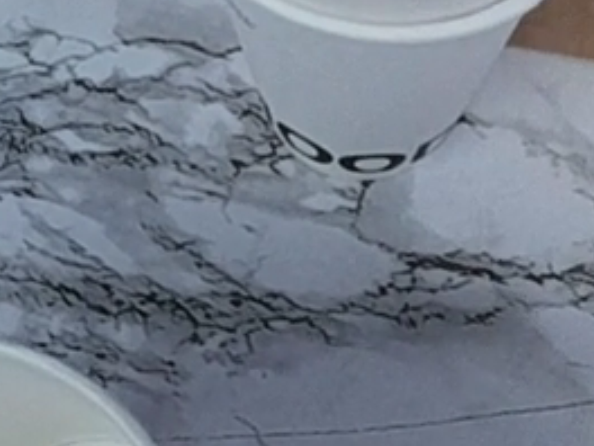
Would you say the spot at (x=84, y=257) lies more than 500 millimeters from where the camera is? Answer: No
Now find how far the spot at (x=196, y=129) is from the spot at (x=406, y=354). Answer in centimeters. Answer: 9.9 centimeters
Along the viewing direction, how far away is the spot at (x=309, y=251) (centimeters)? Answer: 24.1 centimeters
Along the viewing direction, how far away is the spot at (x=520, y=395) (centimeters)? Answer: 22.7 centimeters
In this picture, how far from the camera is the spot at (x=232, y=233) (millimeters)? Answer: 242 millimeters
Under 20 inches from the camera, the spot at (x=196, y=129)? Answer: Yes
